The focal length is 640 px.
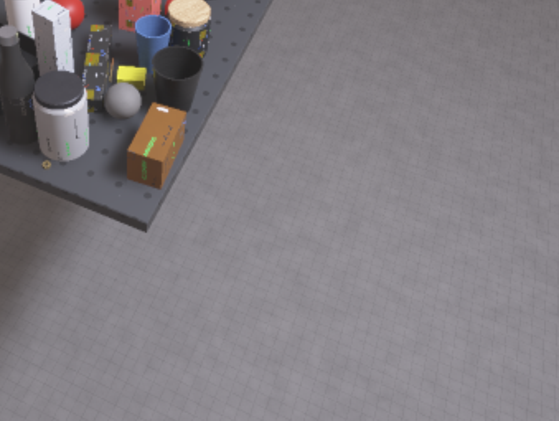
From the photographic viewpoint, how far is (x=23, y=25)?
114.3 centimetres

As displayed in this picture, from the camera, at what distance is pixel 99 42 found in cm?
118.2

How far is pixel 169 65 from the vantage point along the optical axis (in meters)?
1.132

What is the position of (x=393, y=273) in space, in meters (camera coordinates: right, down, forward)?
(0.327, 0.179, 2.114)

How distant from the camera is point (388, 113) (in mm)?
2527

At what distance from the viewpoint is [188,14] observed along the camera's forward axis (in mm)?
1167

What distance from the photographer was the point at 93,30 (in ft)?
3.932

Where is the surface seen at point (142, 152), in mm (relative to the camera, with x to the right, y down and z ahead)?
(-216, -91, 993)

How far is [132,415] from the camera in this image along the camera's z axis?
5.568 feet

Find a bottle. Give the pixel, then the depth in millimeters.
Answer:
(15, 88), 939 millimeters

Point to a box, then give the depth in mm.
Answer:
(53, 37), 989 mm

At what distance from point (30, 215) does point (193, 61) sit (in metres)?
1.100

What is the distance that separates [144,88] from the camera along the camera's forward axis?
3.861 feet

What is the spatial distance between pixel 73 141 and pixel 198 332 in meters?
0.975
